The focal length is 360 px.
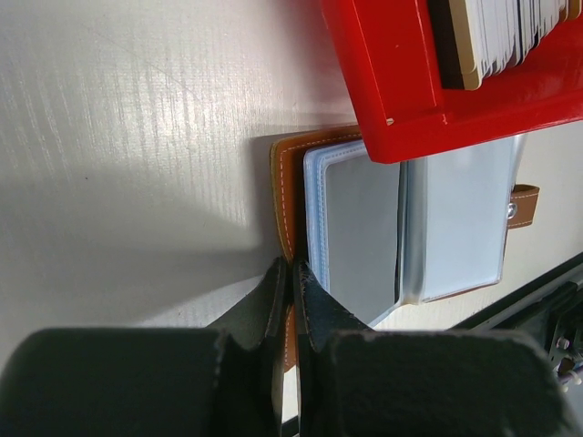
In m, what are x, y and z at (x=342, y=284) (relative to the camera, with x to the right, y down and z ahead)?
(0.021, 0.028, 0.155)

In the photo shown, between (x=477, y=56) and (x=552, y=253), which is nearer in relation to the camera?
(x=477, y=56)

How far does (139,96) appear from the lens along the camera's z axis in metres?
0.107

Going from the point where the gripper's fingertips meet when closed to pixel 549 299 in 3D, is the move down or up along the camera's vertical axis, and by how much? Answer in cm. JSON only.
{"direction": "down", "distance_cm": 6.2}

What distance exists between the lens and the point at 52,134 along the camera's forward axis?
0.097 metres

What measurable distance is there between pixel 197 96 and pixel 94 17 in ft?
0.109

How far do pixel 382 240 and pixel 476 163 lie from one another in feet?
0.182

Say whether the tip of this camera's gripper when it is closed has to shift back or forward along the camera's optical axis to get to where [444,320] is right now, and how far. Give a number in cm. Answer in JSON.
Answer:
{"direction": "forward", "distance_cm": 10.2}

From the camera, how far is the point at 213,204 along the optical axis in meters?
0.129

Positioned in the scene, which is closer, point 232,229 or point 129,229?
point 129,229

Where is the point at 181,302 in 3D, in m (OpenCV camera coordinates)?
(-0.041, 0.031, 0.133)

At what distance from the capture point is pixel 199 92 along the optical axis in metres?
0.116

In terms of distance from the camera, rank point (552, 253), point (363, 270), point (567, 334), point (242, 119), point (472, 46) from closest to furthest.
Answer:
point (472, 46) < point (242, 119) < point (363, 270) < point (552, 253) < point (567, 334)

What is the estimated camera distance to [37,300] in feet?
0.353

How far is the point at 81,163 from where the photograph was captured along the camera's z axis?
10.3 centimetres

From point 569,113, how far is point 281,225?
9.7cm

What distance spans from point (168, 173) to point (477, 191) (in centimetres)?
13.7

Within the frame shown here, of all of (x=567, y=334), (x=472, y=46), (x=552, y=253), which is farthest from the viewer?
(x=567, y=334)

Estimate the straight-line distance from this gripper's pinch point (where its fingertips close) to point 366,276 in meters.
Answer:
0.039

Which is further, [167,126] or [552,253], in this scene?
[552,253]

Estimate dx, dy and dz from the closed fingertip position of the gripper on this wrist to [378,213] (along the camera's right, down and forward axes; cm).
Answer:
(3.9, -2.0, 0.9)

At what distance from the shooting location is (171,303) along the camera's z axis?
0.131 metres

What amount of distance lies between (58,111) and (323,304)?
0.088m

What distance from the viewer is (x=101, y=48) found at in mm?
98

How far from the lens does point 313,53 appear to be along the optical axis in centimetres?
13.4

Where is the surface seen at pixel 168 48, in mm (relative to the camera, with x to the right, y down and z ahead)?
(-37, -51, 108)

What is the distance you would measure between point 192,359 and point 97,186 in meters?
0.092
